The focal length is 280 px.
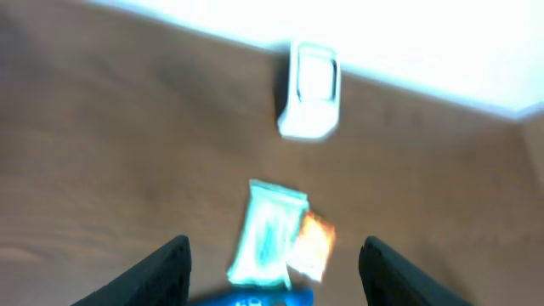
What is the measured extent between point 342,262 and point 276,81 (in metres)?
0.315

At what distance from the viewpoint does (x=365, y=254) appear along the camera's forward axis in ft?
0.295

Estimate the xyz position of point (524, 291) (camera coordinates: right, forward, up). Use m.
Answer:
(0.533, 0.585, -0.296)

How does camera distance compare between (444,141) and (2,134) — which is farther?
(444,141)

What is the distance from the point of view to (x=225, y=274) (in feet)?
1.144

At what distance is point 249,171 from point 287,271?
0.149 meters

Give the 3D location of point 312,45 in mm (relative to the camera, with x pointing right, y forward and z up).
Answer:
(58, 419, 164)

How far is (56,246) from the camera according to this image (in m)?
0.287

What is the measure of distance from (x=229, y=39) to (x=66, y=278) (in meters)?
0.396

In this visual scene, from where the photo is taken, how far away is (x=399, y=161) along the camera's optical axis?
1.801 ft

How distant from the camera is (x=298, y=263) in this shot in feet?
1.217

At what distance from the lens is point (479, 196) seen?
0.625m

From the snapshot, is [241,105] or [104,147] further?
[241,105]

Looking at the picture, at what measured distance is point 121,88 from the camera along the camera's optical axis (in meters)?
0.365

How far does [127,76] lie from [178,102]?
0.074 meters

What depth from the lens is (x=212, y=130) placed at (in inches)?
15.84

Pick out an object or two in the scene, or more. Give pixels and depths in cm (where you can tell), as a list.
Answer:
- blue pack (264, 299)
- scanner (310, 89): 41.4 cm

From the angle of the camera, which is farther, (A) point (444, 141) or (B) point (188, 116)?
(A) point (444, 141)
